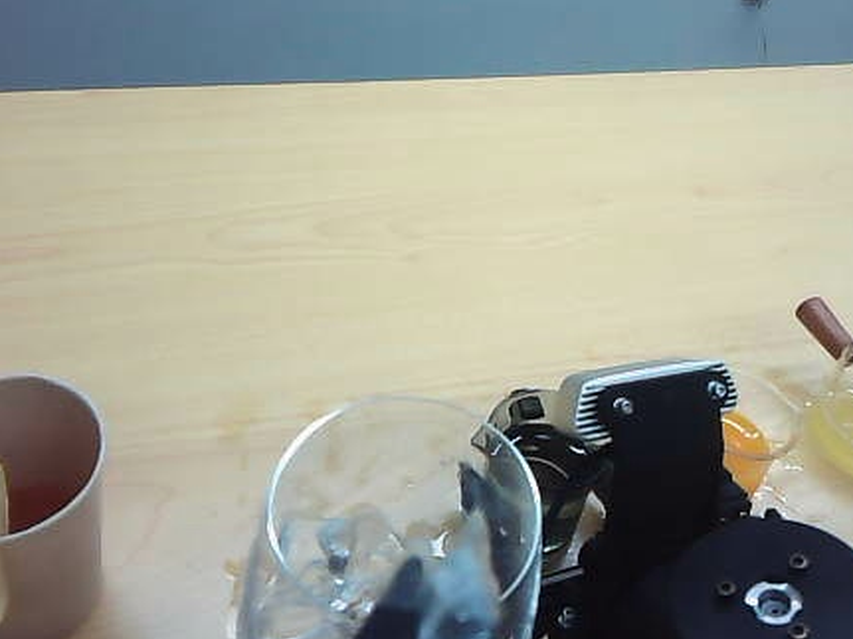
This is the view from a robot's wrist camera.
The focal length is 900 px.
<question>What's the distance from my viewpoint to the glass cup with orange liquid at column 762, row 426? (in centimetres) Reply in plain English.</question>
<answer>The camera is 52.7 cm from the glass cup with orange liquid at column 762, row 426.</answer>
